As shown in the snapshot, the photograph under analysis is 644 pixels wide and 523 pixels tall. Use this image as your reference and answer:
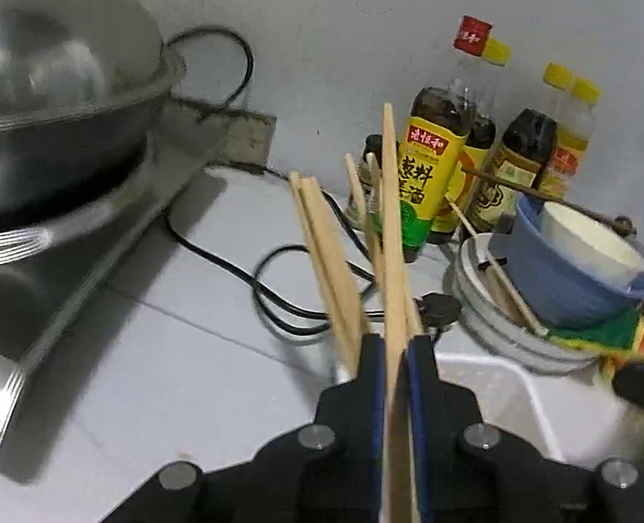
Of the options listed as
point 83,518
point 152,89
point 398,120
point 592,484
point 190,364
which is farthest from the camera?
point 398,120

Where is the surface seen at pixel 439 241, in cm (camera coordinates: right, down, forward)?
(14.1, -2.4, 52.3)

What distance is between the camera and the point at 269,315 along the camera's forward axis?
0.366 meters

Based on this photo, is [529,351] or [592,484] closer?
[592,484]

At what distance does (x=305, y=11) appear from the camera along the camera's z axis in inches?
17.96

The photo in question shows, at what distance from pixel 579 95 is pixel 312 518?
20.55 inches

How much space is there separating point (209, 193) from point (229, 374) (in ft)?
0.839

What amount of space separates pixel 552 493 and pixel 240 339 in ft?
0.991

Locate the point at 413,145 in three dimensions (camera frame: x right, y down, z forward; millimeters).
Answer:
(86, -111, 410)

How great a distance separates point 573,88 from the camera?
0.437 metres

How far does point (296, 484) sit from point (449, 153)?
1.245 ft

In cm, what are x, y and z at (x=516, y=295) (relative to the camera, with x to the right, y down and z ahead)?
(16.6, 3.1, 35.8)

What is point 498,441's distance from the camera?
7.5cm

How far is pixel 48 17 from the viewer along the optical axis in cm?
21.4

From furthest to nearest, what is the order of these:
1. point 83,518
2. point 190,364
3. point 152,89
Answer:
point 190,364, point 152,89, point 83,518

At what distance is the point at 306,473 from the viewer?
74 millimetres

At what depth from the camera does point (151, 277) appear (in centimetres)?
37.4

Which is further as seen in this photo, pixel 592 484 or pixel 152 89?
pixel 152 89

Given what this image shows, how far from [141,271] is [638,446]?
1.528 feet

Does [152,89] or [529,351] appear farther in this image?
[529,351]

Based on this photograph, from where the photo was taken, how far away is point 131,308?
0.339 metres

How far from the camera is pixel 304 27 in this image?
467mm
